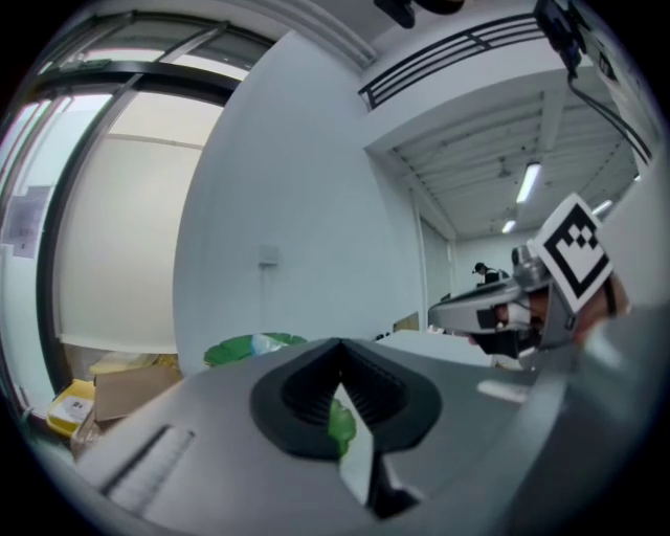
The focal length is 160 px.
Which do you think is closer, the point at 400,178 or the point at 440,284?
the point at 400,178

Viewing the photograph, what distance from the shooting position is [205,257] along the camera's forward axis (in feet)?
1.584

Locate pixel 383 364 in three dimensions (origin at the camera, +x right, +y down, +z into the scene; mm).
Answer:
(22, 49, 66)

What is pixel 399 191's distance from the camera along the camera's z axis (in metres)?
1.801

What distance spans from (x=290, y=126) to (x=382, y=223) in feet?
3.437

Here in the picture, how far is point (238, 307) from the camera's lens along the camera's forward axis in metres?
0.546

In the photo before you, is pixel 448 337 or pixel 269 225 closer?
pixel 269 225

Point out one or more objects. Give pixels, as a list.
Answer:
- dish (252, 345)

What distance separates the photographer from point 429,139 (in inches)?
54.29

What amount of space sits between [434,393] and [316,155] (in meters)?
1.163

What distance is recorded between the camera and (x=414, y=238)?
1931mm

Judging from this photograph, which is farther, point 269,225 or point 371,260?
point 371,260

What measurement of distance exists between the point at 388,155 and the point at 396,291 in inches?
57.73

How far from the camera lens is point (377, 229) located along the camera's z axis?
1290 millimetres

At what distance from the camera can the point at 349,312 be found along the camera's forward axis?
0.954 metres

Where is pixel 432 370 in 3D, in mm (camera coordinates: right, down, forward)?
(43, 48, 55)

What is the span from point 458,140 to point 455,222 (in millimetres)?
3174

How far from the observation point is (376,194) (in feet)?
4.464
